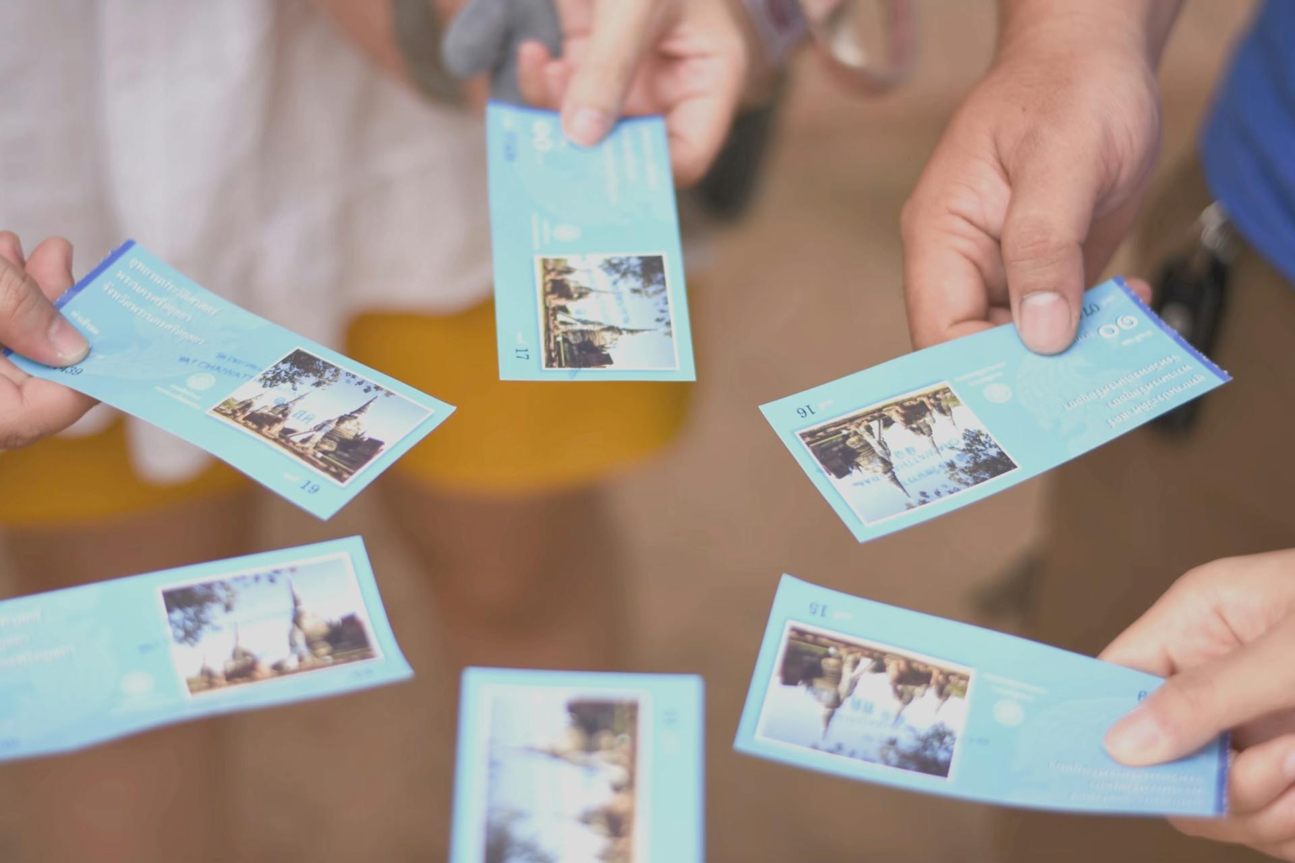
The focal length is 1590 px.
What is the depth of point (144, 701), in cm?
45.1
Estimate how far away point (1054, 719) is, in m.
0.463
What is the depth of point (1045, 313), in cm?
53.8
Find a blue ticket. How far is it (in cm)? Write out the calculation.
Pixel: (956, 712)
Opposite edges: (758, 661), (1224, 778)
Size in pixels = sqrt((1224 - 758)^2 + (778 - 661)^2) = 480 px
Physical size ≈ 14.0 cm
Depth = focal length * physical size / size in pixels = 1590 * 14.0 / 480 = 46.4 cm
